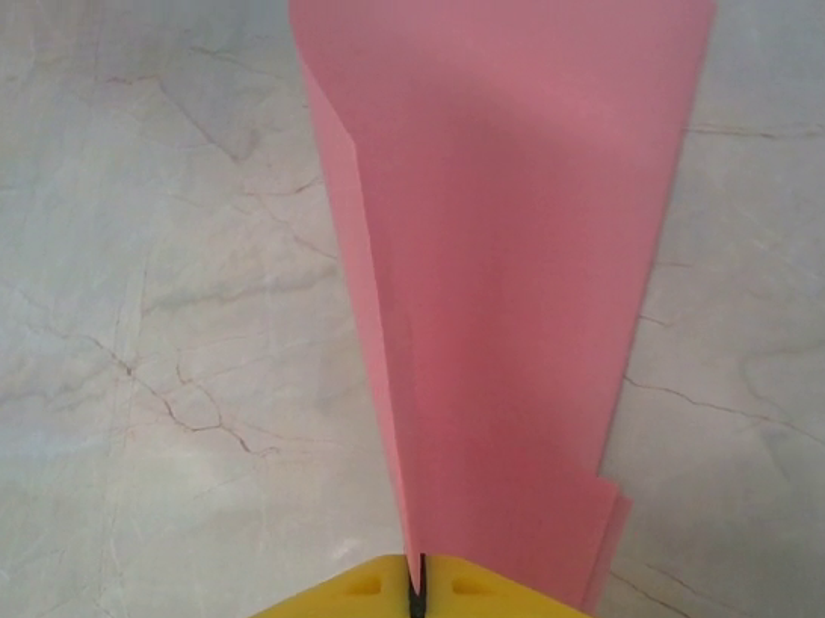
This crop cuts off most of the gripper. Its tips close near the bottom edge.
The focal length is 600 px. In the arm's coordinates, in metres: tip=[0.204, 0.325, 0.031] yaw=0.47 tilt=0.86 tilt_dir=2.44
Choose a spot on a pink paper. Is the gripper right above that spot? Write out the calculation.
Pink paper: pixel (499, 136)
Where the gripper would land: (466, 582)
Error right in the picture ≈ 0.013 m
Error up in the picture ≈ 0.092 m
Picture right, in the arm's axes = (cos(yaw), sin(yaw)) = (cos(0.47), sin(0.47)) = (0.892, 0.453)
Picture up, in the arm's axes = (-sin(yaw), cos(yaw)) = (-0.453, 0.892)
Move = error right · picture right + error up · picture up = 0.013 · (0.892, 0.453) + 0.092 · (-0.453, 0.892) = (-0.030, 0.088) m
Goal = tip + move = (0.204, 0.325) + (-0.030, 0.088) = (0.174, 0.413) m
Distance to move = √((-0.030)² + 0.088²) = 0.093 m
Lined up (within 0.02 m)? 0.093 ≥ 0.02, so no
